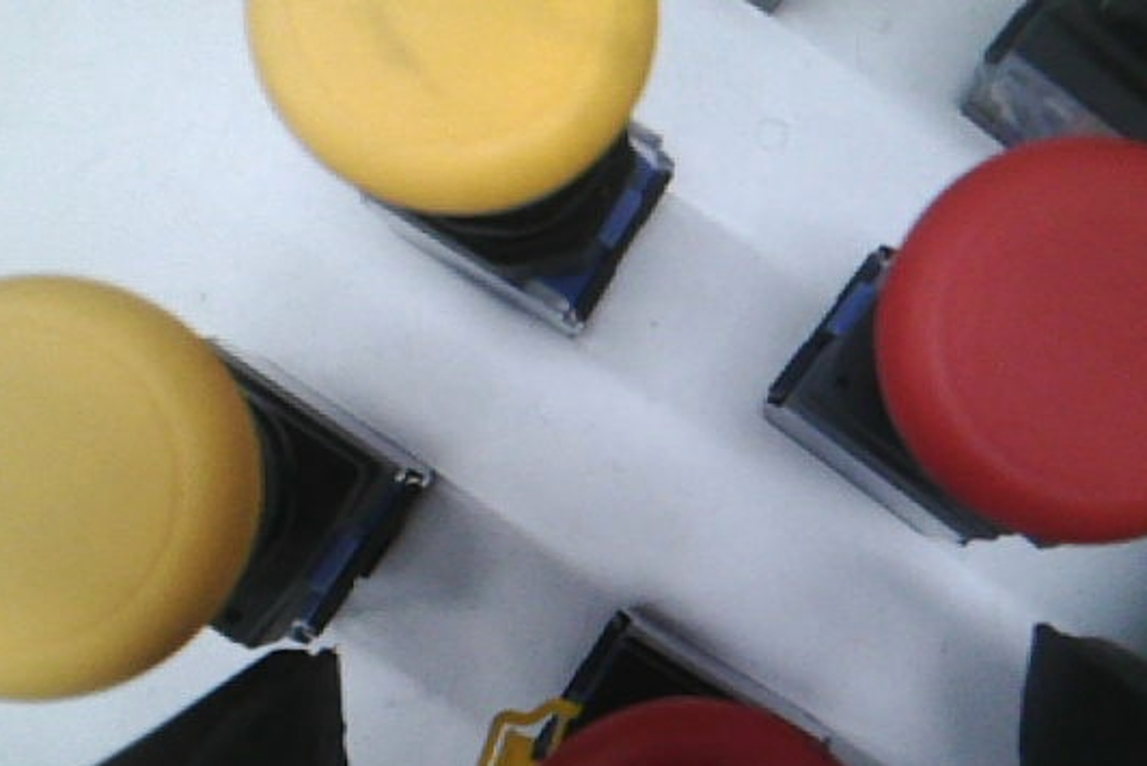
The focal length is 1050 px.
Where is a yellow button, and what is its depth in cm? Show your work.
Position in the image: (128, 475)
Edges: (127, 294), (127, 678)
Apparent size = 678 - 294 = 384 px
Real size ≈ 3.4 cm
Distance = focal length × real size / apparent size = 1050 × 3.4 / 384 = 9.3 cm
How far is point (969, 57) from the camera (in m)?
0.175
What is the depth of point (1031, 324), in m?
0.097
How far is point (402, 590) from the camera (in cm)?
16.7
